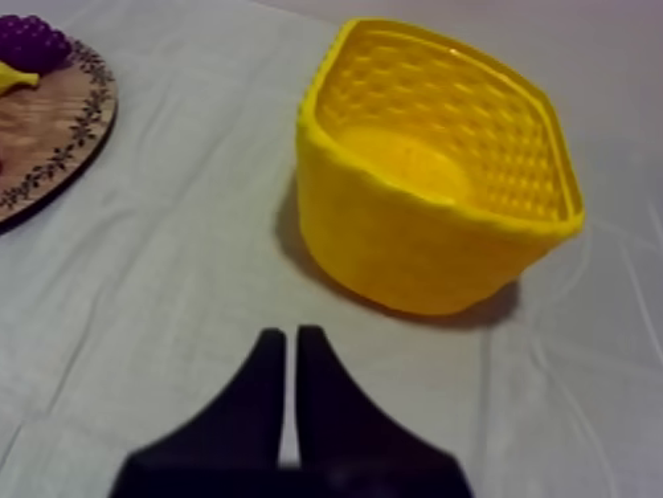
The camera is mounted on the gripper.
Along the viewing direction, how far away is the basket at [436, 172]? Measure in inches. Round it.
It's 17 inches away.
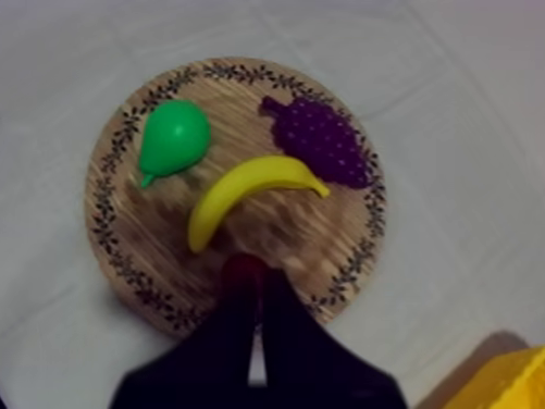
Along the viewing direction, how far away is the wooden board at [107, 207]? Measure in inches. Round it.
It's 15 inches away.
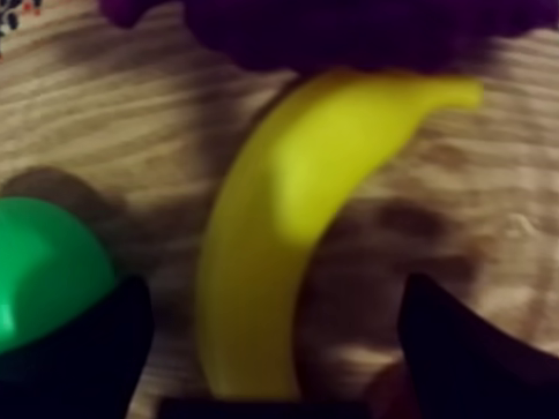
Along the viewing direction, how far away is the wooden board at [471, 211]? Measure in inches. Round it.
It's 6 inches away.
